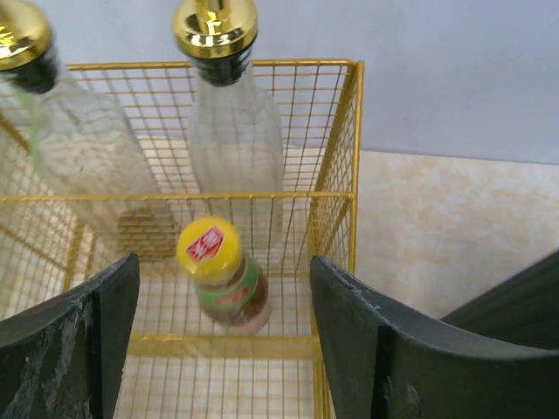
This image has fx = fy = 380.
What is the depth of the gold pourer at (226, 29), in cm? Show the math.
Physical size: about 3.4 cm
Edges: (173, 29), (257, 29)
Size in the image = 257 - 173 = 84 px
Depth = focal length * physical size / size in the image = 380 * 3.4 / 84 = 15.4 cm
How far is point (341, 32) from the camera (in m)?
0.332
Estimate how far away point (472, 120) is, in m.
0.400
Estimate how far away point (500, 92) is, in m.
0.363
